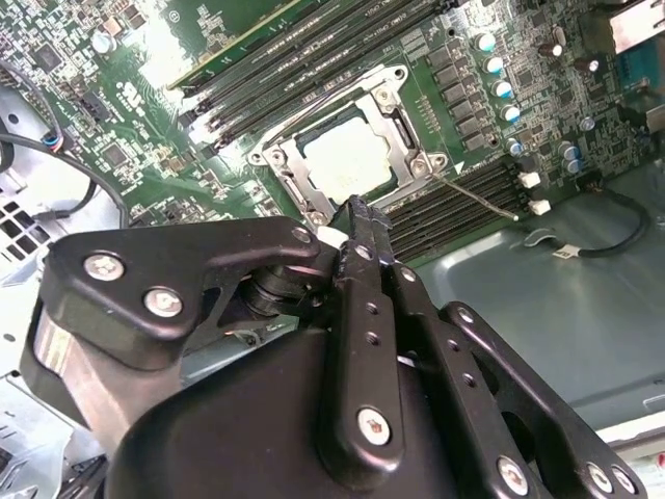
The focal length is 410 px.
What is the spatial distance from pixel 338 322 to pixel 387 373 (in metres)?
0.016

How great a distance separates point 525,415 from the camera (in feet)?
0.314

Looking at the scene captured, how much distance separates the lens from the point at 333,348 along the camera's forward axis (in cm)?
8.0

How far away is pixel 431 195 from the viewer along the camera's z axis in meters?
0.254

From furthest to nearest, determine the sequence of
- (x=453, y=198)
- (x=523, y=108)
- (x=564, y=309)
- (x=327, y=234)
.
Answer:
(x=453, y=198) > (x=523, y=108) > (x=564, y=309) > (x=327, y=234)

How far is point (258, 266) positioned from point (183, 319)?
3.2cm

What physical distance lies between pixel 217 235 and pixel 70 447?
256 mm

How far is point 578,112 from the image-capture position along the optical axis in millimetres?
230

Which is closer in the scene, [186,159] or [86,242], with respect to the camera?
[86,242]

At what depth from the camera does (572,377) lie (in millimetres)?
173

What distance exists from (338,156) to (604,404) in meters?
0.171

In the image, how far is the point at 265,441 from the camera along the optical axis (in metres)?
0.059

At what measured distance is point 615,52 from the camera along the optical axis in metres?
0.188

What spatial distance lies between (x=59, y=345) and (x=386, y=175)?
0.199m

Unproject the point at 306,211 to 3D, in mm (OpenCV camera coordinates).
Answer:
(-15, -22, 257)

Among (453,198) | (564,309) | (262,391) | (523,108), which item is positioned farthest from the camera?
(453,198)

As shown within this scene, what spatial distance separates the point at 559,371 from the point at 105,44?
275 mm

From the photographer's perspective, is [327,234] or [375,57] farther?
[375,57]

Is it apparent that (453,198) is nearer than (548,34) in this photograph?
No

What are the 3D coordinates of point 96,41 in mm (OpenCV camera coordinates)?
(-123, -109, 215)

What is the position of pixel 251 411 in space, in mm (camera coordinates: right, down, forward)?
(-12, 25, 63)

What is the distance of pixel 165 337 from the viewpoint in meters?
0.065

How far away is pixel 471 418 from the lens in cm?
7.2
